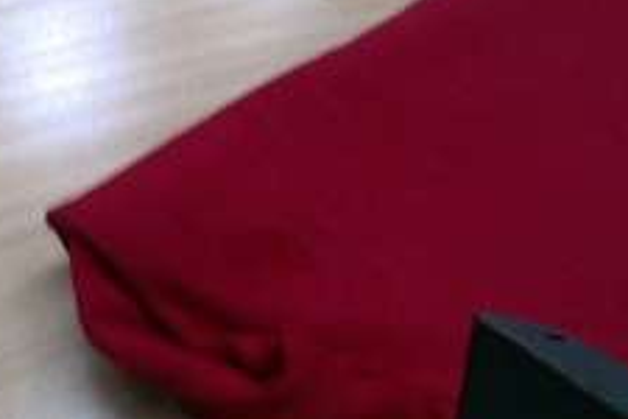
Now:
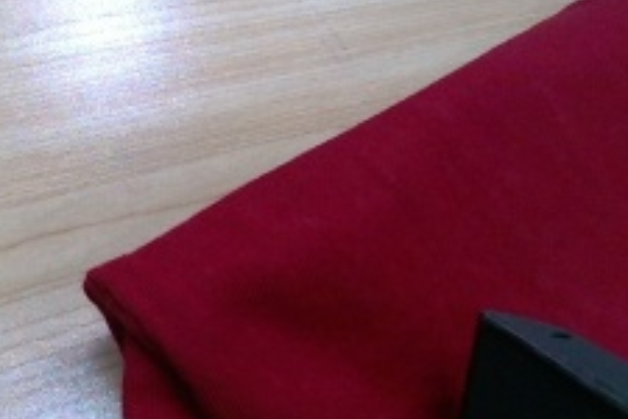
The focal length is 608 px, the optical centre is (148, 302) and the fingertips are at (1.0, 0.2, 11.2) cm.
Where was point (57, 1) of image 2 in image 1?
[18, 63]
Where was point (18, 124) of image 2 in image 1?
out of view
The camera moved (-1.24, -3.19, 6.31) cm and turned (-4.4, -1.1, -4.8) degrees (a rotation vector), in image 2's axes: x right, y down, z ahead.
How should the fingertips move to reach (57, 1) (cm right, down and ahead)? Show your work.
In image 1: (18, 63)
Lens distortion: small
Corrected for the turn = (18, 63) rotated by (4.4, 1.1, 4.8) degrees = (49, -2)
Shift in x = 49 − 57 = -8 px, too small to triangulate
Depth by eye ≈ 15.4 cm
Right of the camera = (x − centre x) × depth / focal length = (57 − 148) × 15.4 / 608 = -2.3 cm
Down from the camera = (y − centre y) × depth / focal length = (1 − 302) × 15.4 / 608 = -7.6 cm
From the fingertips = (right, down, depth) − fingertips = (-2.3, -7.6, 15.4) − (1.0, 0.2, 11.2) = (-3.3, -7.8, 4.2) cm
Between the fingers? no
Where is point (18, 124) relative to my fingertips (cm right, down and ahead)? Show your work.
In image 1: out of view, so can't triangulate
Depth by eye ≈ 13.2 cm
Right of the camera = (x − centre x) × depth / focal length = (18 − 148) × 13.2 / 608 = -2.8 cm
Down from the camera = (y − centre y) × depth / focal length = (124 − 302) × 13.2 / 608 = -3.9 cm
From the fingertips = (right, down, depth) − fingertips = (-2.8, -3.9, 13.2) − (1.0, 0.2, 11.2) = (-3.8, -4.1, 2.0) cm
Between the fingers? no
